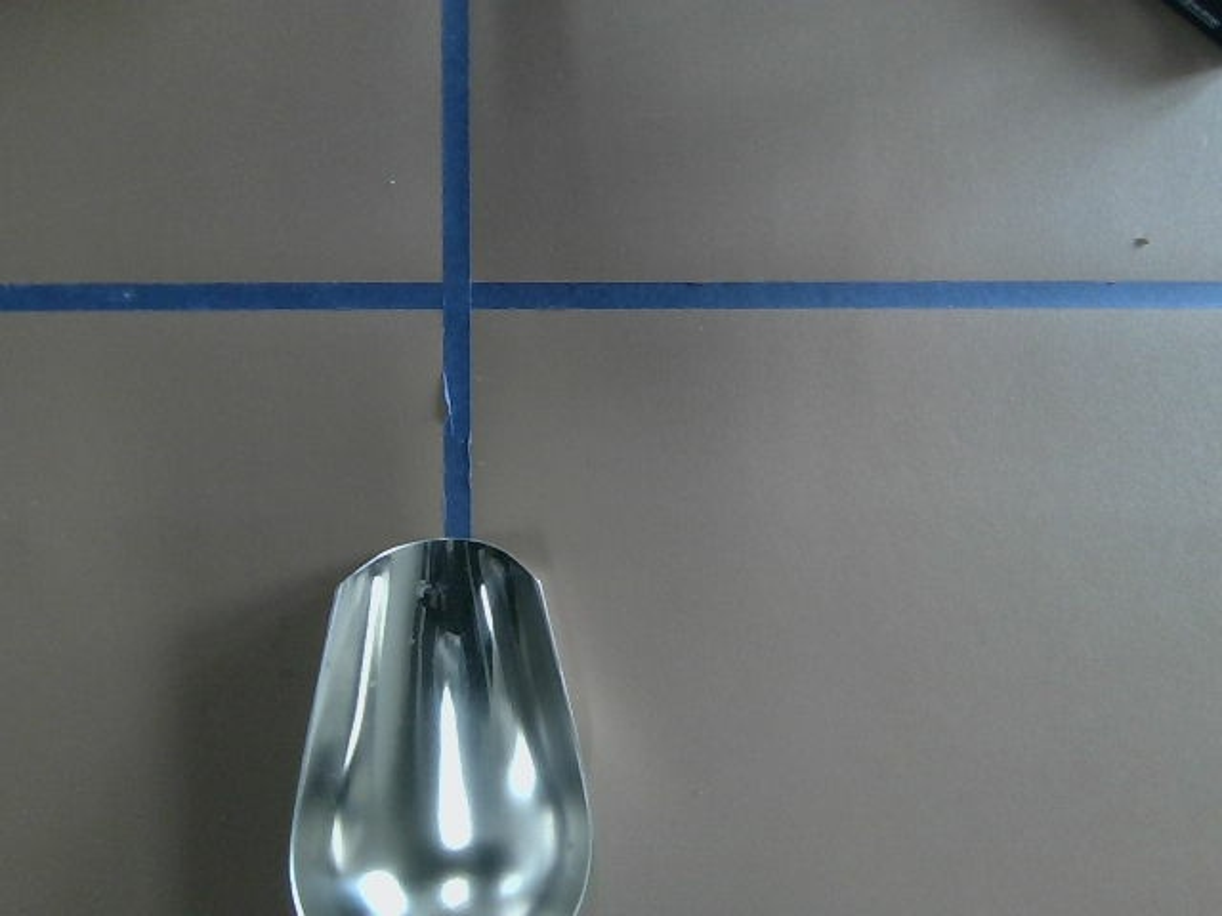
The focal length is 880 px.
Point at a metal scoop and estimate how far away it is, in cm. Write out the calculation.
Pixel: (443, 787)
Endpoints: (310, 727), (573, 727)
Apparent size = 573 - 310 = 263 px
Actual size: about 8.9 cm
Distance = focal length * actual size / apparent size = 880 * 8.9 / 263 = 29.8 cm
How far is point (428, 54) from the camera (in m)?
0.32
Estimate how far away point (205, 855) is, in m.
0.32
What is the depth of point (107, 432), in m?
0.32
